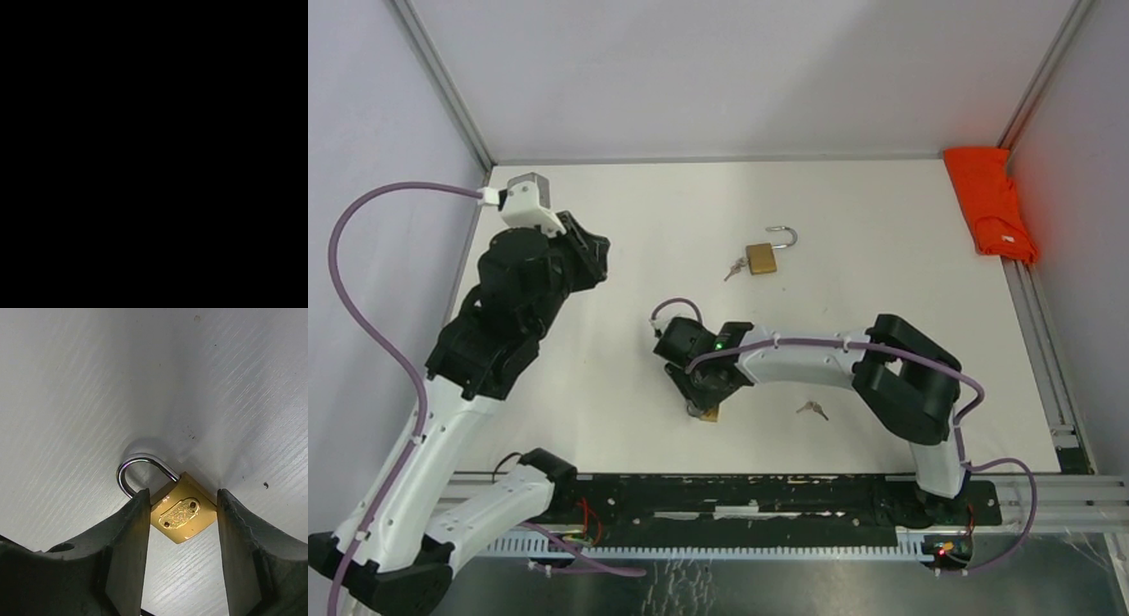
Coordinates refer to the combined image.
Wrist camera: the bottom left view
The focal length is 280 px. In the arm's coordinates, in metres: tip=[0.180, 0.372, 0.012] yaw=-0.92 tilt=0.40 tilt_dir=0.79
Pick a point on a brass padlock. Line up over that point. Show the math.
Brass padlock: pixel (185, 514)
Going straight down, the gripper lands at: (183, 493)
Offset right in the image ~ 0.000 m
Offset up in the image ~ -0.014 m
Image right, in the arm's axes = (cos(yaw), sin(yaw)) = (cos(-0.92), sin(-0.92)) = (0.606, -0.796)
Image up, in the arm's axes = (-sin(yaw), cos(yaw)) = (0.796, 0.606)
Move = offset right * image right + offset up * image up = 0.000 * (0.606, -0.796) + (-0.014) * (0.796, 0.606) = (-0.011, -0.008) m
New position = tip + move = (0.180, 0.372) + (-0.011, -0.008) = (0.169, 0.364) m
Length of the move = sqrt((-0.011)**2 + (-0.008)**2) = 0.014 m
Lined up before moving (within 0.02 m)? 0.014 < 0.02, so yes
